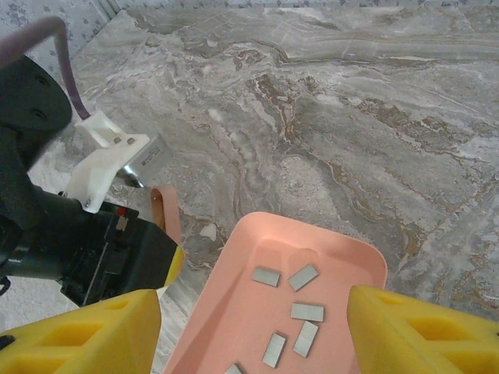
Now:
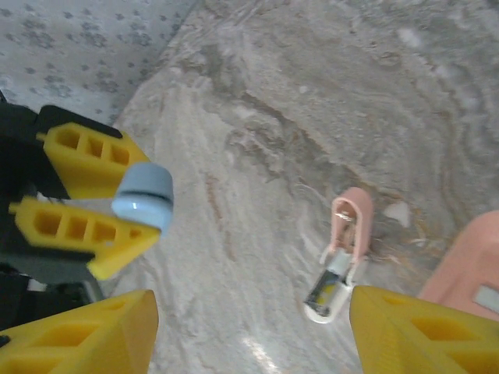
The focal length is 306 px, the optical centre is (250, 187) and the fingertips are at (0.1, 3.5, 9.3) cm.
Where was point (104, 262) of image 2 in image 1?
out of view
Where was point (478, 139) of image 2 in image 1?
[253, 177]
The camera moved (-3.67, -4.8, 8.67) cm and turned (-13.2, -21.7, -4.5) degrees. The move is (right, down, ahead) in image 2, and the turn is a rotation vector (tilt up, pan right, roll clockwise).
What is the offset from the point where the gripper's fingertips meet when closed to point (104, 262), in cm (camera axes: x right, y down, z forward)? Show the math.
In image 1: out of view, so can't triangulate
Depth by eye ≈ 13.9 cm
Right of the camera = (x - centre x) × depth / focal length = (104 - 250) × 13.9 / 306 = -6.6 cm
Down from the camera = (y - centre y) × depth / focal length = (262 - 187) × 13.9 / 306 = 3.4 cm
Offset = (right, down, depth) - fingertips = (-6.6, 3.4, 13.9) - (0.1, 3.5, 9.3) = (-6.7, -0.1, 4.6) cm
Between the fingers? no
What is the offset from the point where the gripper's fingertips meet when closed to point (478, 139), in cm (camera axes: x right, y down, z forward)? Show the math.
In image 1: (253, 177)
Lens distortion: small
With the camera's turn undone = (253, 177) rotated by (13.2, 21.7, 4.5) degrees = (382, 105)
Shift in x = 382 - 478 = -96 px
Pixels from centre = 382 - 250 = 132 px
Depth = (focal length × move right - pixels from centre × move ahead) / shift = (306 × (-3.67) - 132 × 8.67) / (-96) = (-1123.02 - 1144.44) / (-96) = -2267.46 / (-96) = 23.6 cm
Right of the camera ≈ 17.9 cm
Down from the camera ≈ -3.8 cm
Offset = (right, down, depth) - fingertips = (17.9, -3.8, 23.6) - (0.1, 3.5, 9.3) = (17.8, -7.3, 14.3) cm
Between the fingers? no
